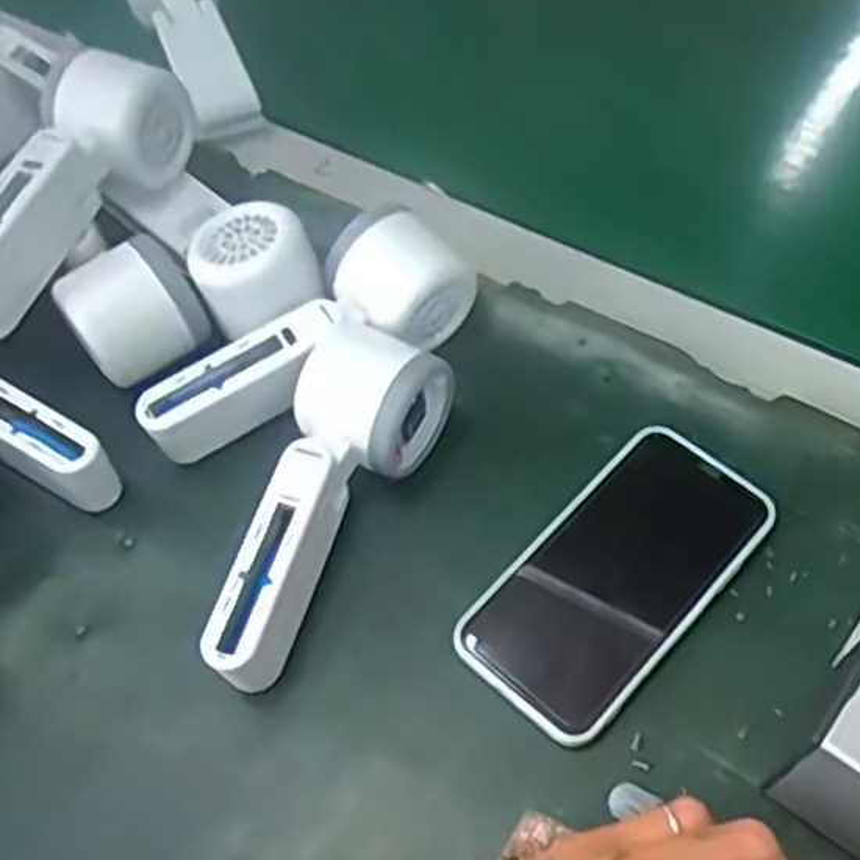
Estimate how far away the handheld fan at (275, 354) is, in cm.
44.3
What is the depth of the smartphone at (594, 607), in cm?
41.2
